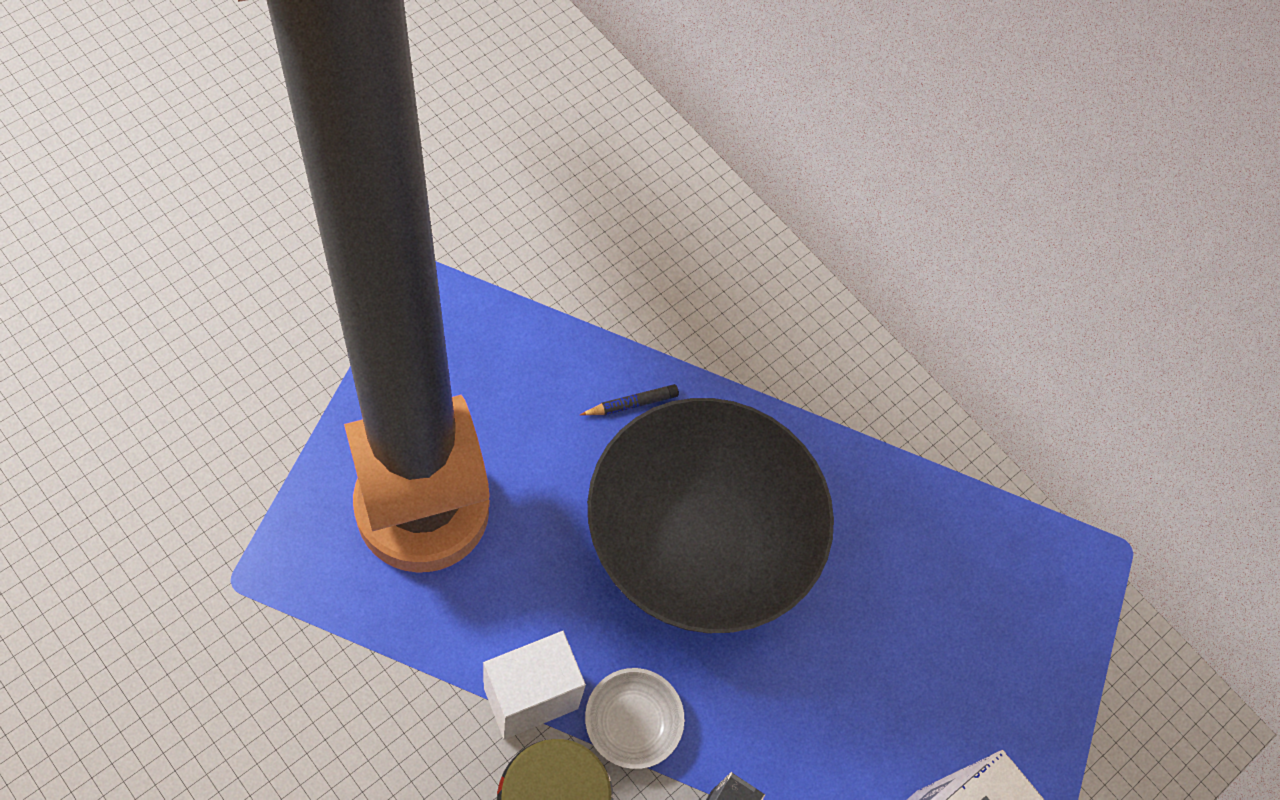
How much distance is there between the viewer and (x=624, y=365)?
3.716 ft

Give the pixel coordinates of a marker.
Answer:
(634,401)

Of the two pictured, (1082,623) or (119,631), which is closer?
(119,631)

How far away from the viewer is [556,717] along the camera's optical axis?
992 millimetres

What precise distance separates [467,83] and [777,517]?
1.734 ft

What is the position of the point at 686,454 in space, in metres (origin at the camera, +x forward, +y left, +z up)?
(1.078, -0.039, -0.046)

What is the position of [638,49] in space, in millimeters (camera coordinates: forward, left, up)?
(2166, 3, 596)

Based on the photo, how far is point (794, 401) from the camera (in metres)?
1.14

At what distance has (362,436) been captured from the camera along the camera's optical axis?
92.4 centimetres

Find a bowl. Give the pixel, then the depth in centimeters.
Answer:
[710, 515], 107.7 centimeters

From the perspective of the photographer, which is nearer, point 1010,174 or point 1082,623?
point 1082,623

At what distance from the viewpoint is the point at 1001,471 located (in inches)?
44.49

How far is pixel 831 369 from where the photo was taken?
115.5cm

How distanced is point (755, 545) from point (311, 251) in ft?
1.56

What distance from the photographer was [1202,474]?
1937 mm

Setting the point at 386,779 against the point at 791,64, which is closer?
the point at 386,779

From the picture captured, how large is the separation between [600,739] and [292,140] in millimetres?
624

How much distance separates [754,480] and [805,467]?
2.14 inches

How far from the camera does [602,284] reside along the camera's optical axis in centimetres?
116.7
